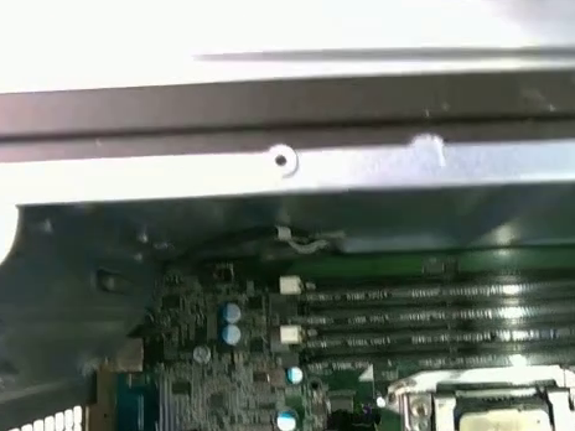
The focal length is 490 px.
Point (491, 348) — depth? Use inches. 8.2
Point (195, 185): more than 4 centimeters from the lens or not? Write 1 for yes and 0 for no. 1
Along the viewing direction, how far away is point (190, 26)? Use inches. 10.8
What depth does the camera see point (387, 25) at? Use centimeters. 26.9
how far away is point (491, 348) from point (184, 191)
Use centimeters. 18.0
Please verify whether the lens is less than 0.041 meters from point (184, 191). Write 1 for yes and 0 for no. 0
